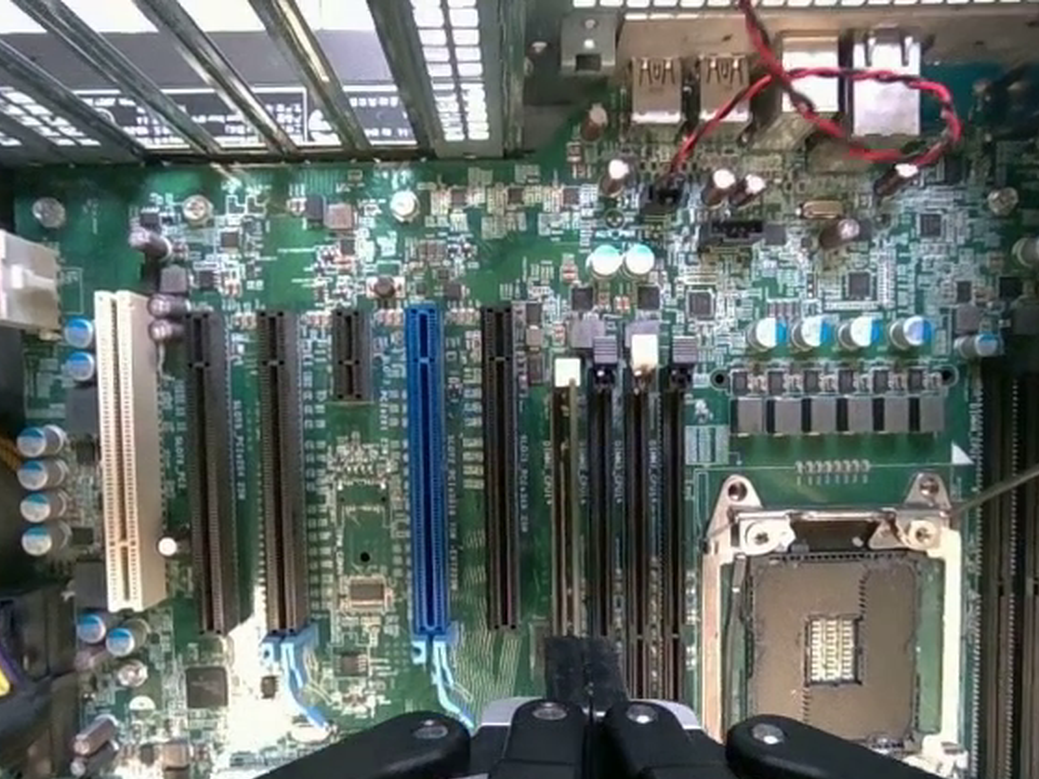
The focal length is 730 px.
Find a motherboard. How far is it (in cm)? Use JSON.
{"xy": [374, 540], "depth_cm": 21.3}
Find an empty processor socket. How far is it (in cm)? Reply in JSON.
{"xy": [831, 642], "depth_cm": 21.3}
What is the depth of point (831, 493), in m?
0.213
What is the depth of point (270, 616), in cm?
20.7
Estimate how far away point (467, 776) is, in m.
0.105
